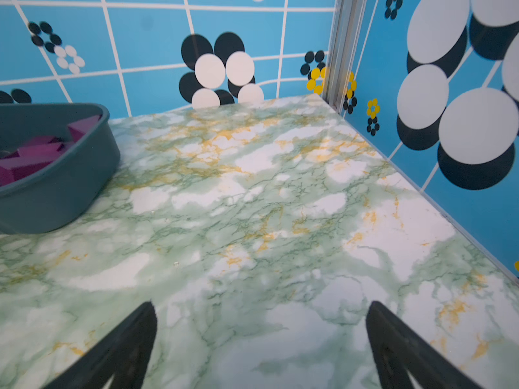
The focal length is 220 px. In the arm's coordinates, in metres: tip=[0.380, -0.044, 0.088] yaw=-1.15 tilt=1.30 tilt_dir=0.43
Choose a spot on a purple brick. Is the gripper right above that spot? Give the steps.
Purple brick: at (84, 126)
Spot straight below the gripper: (257, 361)
Offset right in the image ≈ -0.202 m
Offset up in the image ≈ 0.195 m
Image right, in the arm's axes = (cos(yaw), sin(yaw)) = (cos(-1.15), sin(-1.15)) = (0.408, -0.913)
Image up, in the arm's axes = (-sin(yaw), cos(yaw)) = (0.913, 0.408)
Move = offset right × image right + offset up × image up = -0.202 × (0.408, -0.913) + 0.195 × (0.913, 0.408) = (0.096, 0.264) m
New position = tip + move = (0.380, -0.044) + (0.096, 0.264) = (0.476, 0.220) m
Distance to move = √(0.096² + 0.264²) = 0.281 m
Lined up (within 0.02 m)? 0.281 ≥ 0.02, so no
